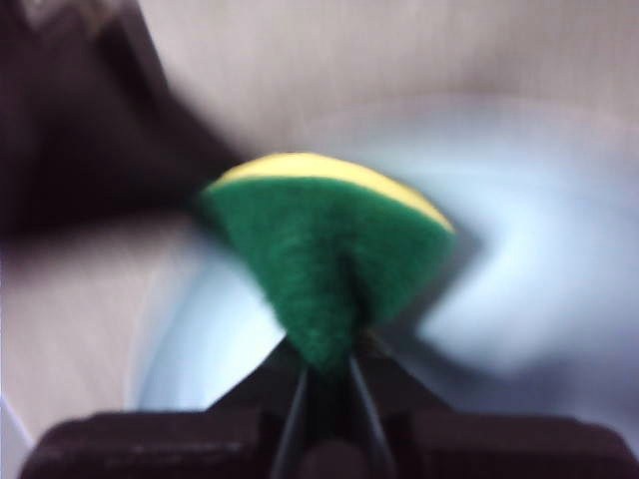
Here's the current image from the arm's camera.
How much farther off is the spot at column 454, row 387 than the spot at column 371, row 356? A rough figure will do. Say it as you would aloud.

thirteen centimetres

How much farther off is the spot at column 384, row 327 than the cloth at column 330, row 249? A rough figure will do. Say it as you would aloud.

twelve centimetres

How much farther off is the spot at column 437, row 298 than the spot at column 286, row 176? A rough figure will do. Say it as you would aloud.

eight centimetres

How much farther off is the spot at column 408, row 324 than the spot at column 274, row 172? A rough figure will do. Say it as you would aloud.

eight centimetres

